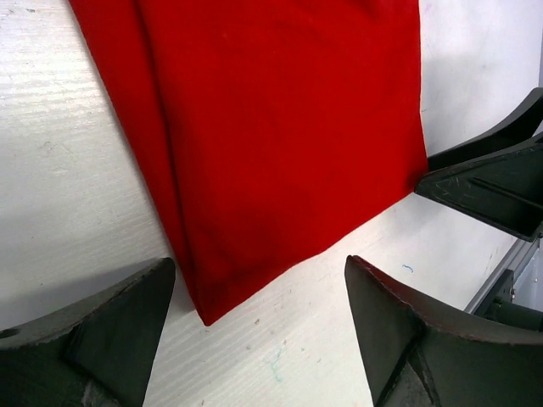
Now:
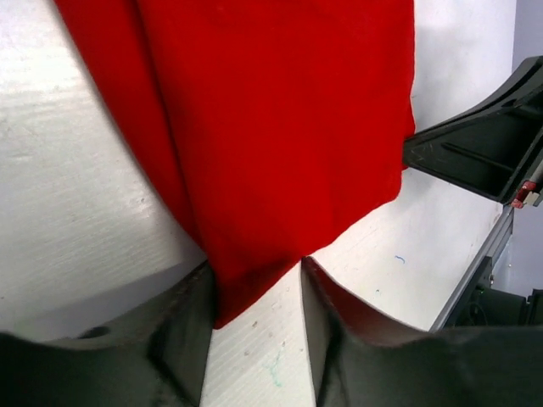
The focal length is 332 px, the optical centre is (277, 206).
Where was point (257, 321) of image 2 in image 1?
[259, 319]
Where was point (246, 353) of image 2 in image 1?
[248, 347]
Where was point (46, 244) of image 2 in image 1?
[76, 242]
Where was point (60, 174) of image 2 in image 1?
[89, 184]
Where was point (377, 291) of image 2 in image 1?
hidden
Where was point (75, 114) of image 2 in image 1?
[103, 135]
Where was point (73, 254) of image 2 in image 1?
[97, 251]
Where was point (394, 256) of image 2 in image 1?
[402, 265]
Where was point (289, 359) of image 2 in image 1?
[290, 356]
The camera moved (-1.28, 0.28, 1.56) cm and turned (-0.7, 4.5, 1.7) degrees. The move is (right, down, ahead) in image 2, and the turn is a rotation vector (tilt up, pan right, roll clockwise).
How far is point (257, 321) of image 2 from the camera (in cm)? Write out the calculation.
Same point in image 1: (259, 319)
Lens distortion: small
With the camera's turn undone = (259, 319) rotated by (0.7, -4.5, -1.7) degrees = (236, 316)
Disparity in x = 236 - 257 = -21 px
Pixels from centre = 236 - 277 = -41 px
Depth = (focal length · move right - pixels from centre · move ahead) / disparity = (332 · (-1.28) - (-41) · 1.56) / (-21) = (-424.96 - (-63.96)) / (-21) = -361 / (-21) = 17.2 cm
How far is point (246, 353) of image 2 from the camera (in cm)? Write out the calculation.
Same point in image 1: (248, 347)
Lens distortion: small
With the camera's turn undone = (248, 347) rotated by (0.7, -4.5, -1.7) degrees = (226, 345)
Disparity in x = 226 - 246 = -20 px
Pixels from centre = 226 - 277 = -51 px
Depth = (focal length · move right - pixels from centre · move ahead) / disparity = (332 · (-1.28) - (-51) · 1.56) / (-20) = (-424.96 - (-79.56)) / (-20) = -345.4 / (-20) = 17.3 cm
